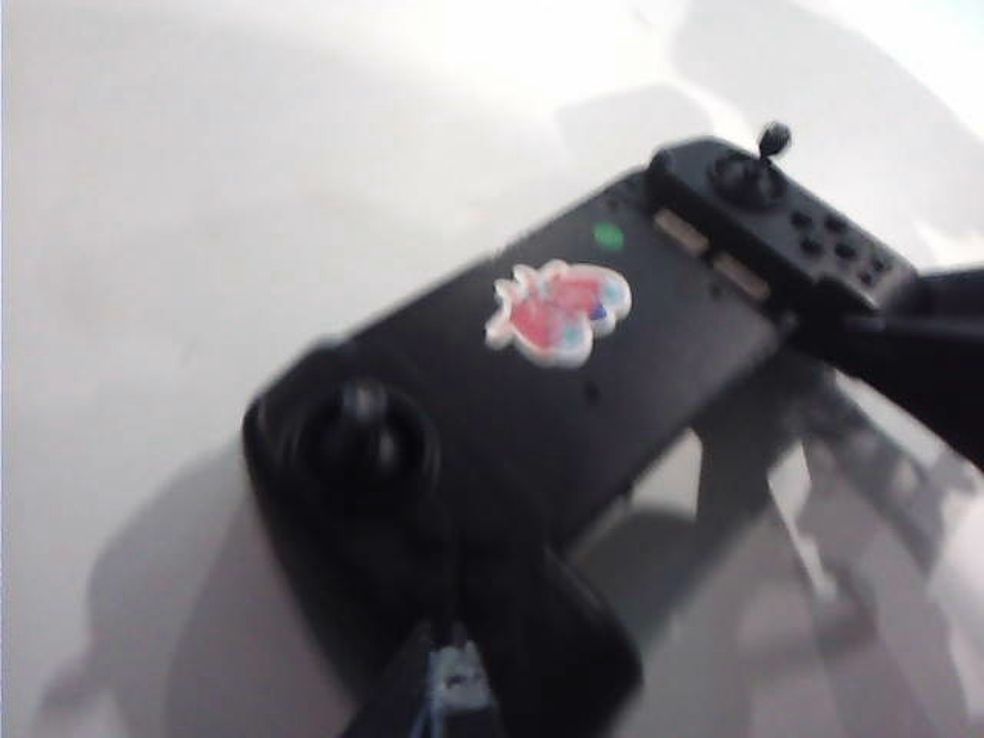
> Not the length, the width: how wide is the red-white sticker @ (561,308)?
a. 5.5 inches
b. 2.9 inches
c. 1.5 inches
c
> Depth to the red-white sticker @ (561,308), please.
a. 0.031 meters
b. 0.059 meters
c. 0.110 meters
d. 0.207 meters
d
